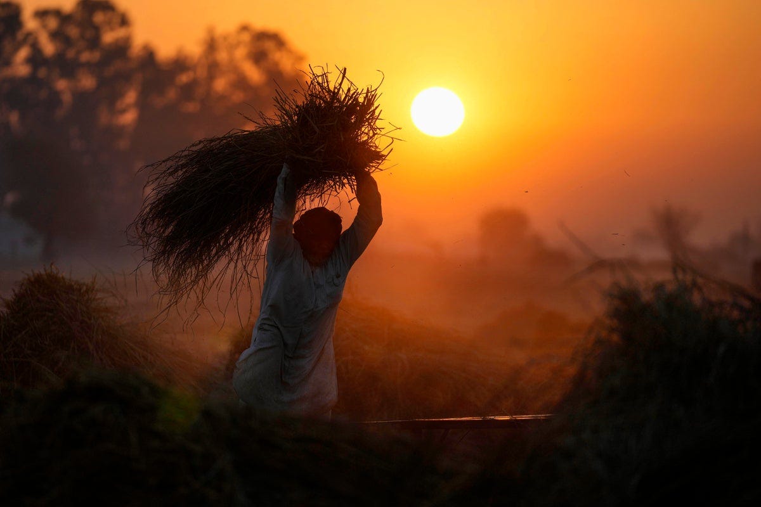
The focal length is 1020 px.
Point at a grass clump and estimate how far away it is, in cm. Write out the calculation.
Position in the image: (242, 184)
Opposite edges: (146, 262), (377, 90)
Size in the image = sqrt((377 - 146)**2 + (262 - 90)**2) = 288 px
Real size ~ 135.0 cm
Depth = focal length * real size / size in the image = 1020 * 135.0 / 288 = 478.1 cm
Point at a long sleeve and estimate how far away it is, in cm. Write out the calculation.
Position in the image: (282, 217)
Opposite edges: (276, 262), (286, 164)
Size in the image = sqrt((286 - 276)**2 + (262 - 164)**2) = 99 px
Real size ~ 42.6 cm
Depth = focal length * real size / size in the image = 1020 * 42.6 / 99 = 438.9 cm
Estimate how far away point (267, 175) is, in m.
4.69
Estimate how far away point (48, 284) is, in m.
6.53
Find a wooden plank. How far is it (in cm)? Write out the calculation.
Position in the image: (465, 423)
Opposite edges: (357, 423), (550, 416)
Size in the image = sqrt((550 - 357)**2 + (423 - 416)**2) = 193 px
Real size ~ 77.6 cm
Depth = focal length * real size / size in the image = 1020 * 77.6 / 193 = 410.1 cm
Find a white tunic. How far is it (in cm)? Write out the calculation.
Position in the image: (299, 313)
Opposite edges: (278, 411), (288, 167)
Size in the image = sqrt((288 - 278)**2 + (411 - 167)**2) = 244 px
Real size ~ 109.8 cm
Depth = focal length * real size / size in the image = 1020 * 109.8 / 244 = 459.0 cm
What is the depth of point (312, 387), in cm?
462.1
